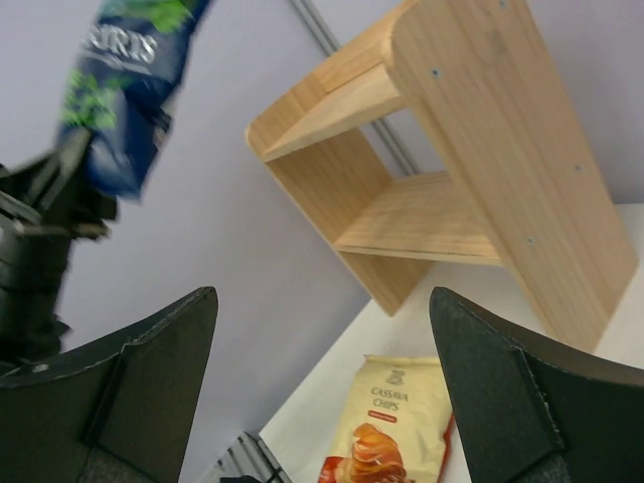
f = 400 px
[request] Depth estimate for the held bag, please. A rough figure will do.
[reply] 31 centimetres.
